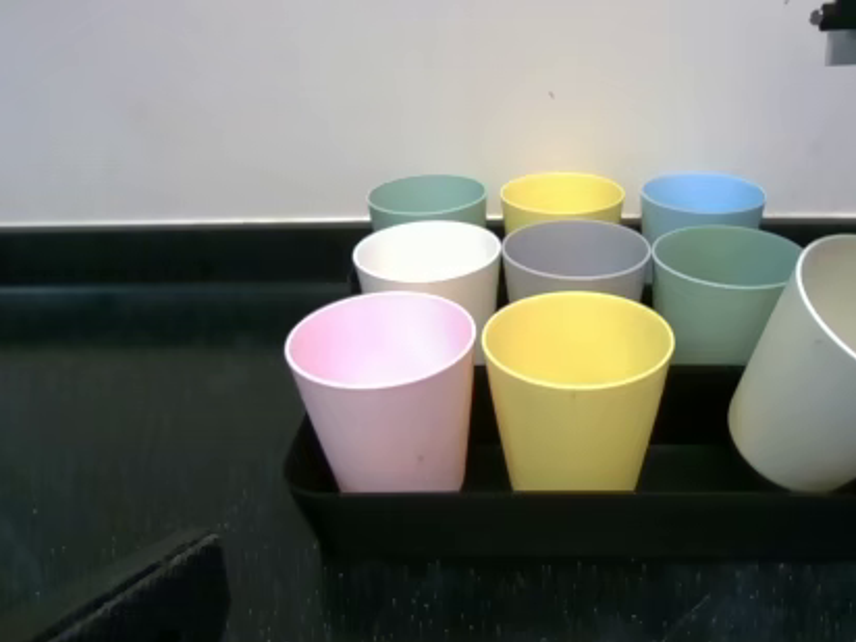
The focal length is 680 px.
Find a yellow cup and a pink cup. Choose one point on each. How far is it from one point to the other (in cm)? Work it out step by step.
Yellow cup: at (578, 345), depth ≈ 30.1 cm
Pink cup: at (381, 345), depth ≈ 29.9 cm
Offset across the image ≈ 8.8 cm
Depth offset = 30.1 − 29.9 = 0.2 cm
Total distance = √(offset across the image² + depth offset²) = √(8.8² + 0.2²) = 8.8 cm
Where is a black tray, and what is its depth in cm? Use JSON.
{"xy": [703, 510], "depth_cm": 25.9}
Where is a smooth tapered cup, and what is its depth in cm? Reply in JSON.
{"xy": [854, 383], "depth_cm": 22.3}
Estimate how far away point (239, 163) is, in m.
0.47
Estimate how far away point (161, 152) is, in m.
0.46
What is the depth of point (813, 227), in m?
0.47
